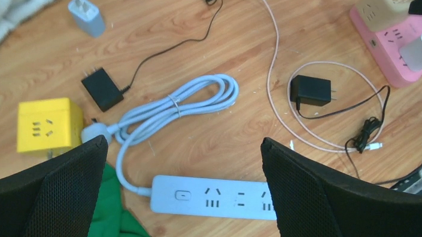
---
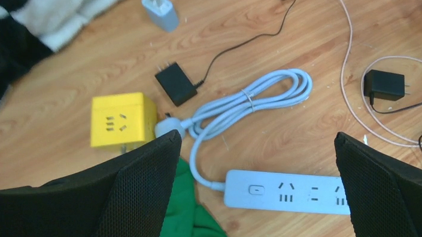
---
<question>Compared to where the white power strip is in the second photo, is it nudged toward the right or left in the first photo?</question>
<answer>left</answer>
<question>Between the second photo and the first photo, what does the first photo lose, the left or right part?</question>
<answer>left</answer>
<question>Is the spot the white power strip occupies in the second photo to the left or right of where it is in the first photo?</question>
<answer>right</answer>
